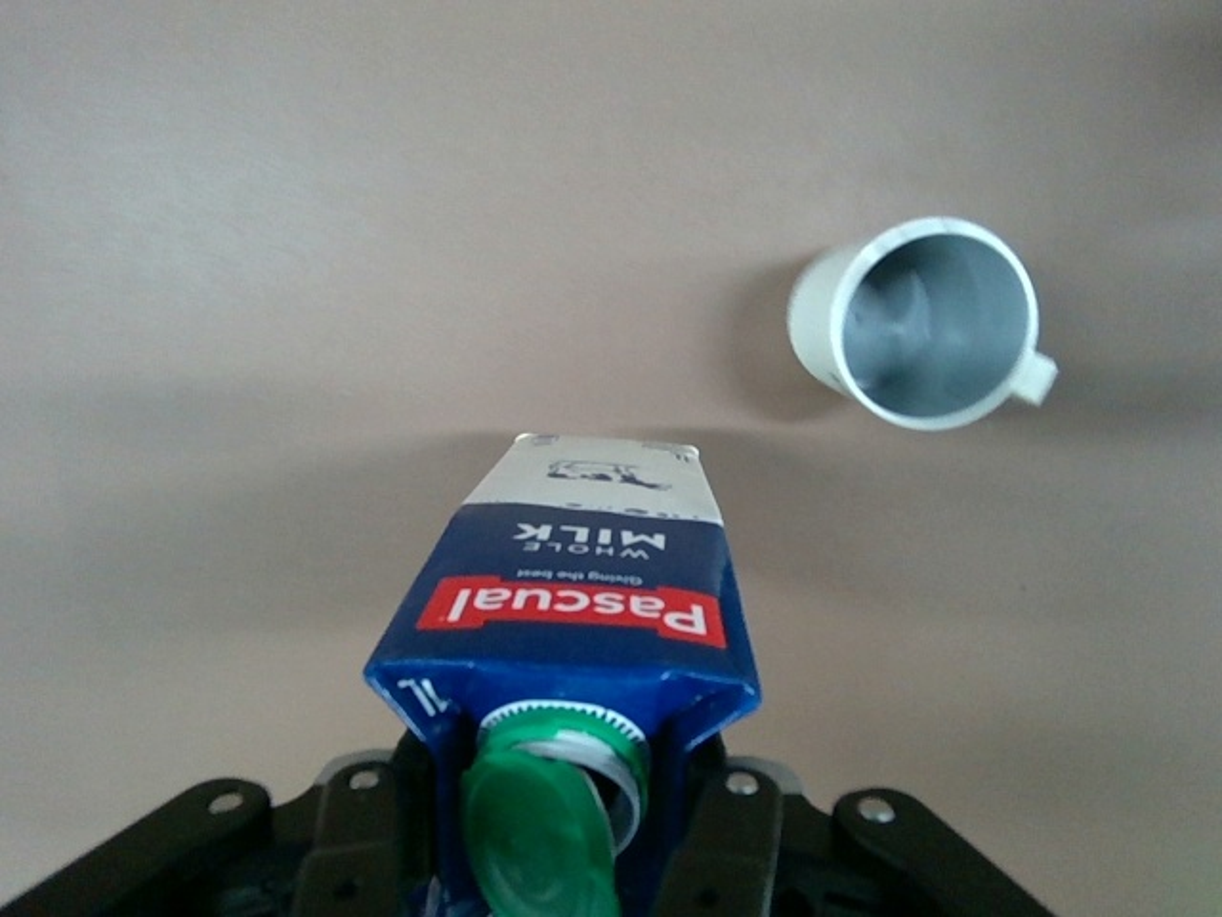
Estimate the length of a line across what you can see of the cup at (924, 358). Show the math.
True span ≈ 8.4 cm
Edge pixels: (886, 230), (946, 429)
Span in the image = √((946 - 886)² + (429 - 230)²) = 208 px
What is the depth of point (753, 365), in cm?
39.4
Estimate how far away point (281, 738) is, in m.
0.449
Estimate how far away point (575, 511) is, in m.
0.208
